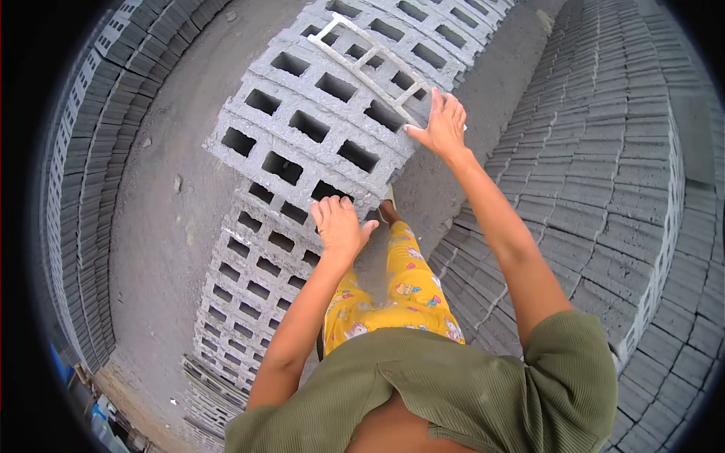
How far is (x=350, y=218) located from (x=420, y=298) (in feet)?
0.854

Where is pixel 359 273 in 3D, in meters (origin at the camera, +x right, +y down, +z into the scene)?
(-0.148, 0.222, 1.215)

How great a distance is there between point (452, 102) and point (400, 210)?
0.817 metres

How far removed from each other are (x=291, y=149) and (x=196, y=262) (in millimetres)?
1225

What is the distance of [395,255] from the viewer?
2.188 feet

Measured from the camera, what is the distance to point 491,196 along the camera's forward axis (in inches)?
12.82

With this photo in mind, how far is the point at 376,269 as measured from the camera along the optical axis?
123.1 centimetres

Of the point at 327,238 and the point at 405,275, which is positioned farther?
the point at 405,275

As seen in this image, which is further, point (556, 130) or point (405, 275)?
point (556, 130)

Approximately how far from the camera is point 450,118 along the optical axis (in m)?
0.370

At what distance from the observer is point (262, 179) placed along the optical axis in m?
0.395

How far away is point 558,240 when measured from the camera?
1.866 feet

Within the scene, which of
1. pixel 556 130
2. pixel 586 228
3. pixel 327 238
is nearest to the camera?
pixel 327 238

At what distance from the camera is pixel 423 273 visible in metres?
0.591

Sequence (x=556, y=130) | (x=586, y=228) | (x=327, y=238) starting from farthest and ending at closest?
(x=556, y=130) → (x=586, y=228) → (x=327, y=238)

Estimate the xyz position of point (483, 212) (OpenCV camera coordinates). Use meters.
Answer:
(0.147, -0.028, 0.335)

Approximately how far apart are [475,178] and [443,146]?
8.2 cm

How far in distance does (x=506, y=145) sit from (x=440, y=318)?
1083 mm

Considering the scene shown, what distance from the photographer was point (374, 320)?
0.388 m

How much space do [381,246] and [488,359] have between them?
3.430ft

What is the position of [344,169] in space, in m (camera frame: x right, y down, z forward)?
(-0.082, -0.119, 0.427)

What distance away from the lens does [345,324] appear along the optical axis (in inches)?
16.60
